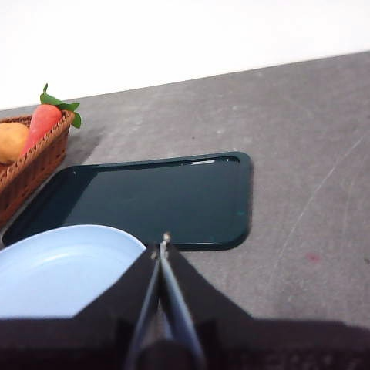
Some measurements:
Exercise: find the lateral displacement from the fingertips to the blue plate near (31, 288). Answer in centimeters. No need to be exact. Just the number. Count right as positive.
-12

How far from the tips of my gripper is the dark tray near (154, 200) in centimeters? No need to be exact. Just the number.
26

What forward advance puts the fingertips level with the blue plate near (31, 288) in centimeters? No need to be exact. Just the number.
16

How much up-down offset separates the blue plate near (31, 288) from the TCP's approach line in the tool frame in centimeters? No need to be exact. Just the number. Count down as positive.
13

